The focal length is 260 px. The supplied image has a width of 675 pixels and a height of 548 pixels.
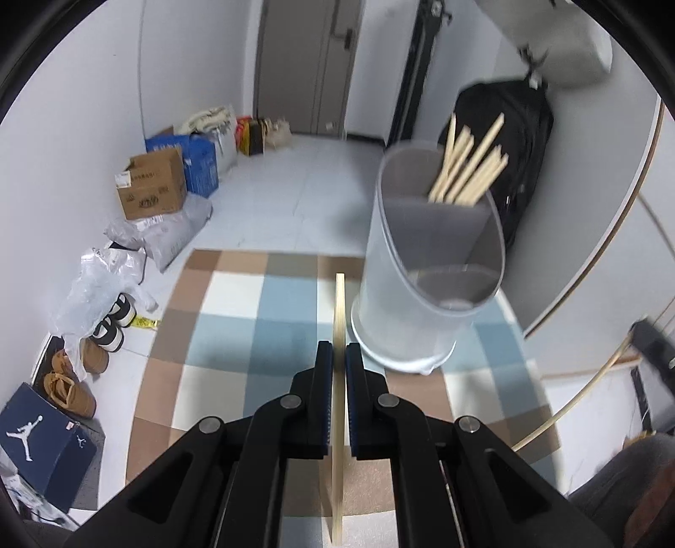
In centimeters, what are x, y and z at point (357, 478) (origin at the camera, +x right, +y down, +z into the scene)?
(1.7, 15.1, 16.5)

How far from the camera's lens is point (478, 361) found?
255 mm

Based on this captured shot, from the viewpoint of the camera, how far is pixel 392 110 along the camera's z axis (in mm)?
1856

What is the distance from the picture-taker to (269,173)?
142.4 cm

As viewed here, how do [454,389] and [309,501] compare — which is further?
[454,389]

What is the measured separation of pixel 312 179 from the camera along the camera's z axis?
1433mm

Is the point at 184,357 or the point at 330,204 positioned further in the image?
the point at 330,204

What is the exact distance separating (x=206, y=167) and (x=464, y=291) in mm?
1268

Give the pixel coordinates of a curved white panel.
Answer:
[599, 211]

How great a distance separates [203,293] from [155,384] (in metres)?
0.119

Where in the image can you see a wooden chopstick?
(338, 312)

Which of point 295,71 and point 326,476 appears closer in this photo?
point 326,476

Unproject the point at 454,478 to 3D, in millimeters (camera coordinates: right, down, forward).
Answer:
(33, 54, 53)

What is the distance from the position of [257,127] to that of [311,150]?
483 mm

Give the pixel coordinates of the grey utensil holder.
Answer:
(426, 295)

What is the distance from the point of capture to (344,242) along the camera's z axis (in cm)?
105.9

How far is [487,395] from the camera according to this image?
0.741ft

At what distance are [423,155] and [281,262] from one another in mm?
210

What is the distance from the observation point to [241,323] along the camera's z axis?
253mm

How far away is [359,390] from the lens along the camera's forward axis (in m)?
0.082

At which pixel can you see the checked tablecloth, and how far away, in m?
[236,312], 0.261 m

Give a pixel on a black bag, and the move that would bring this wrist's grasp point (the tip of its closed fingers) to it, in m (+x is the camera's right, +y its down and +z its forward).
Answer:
(502, 139), offset (0.253, -0.261, 0.158)
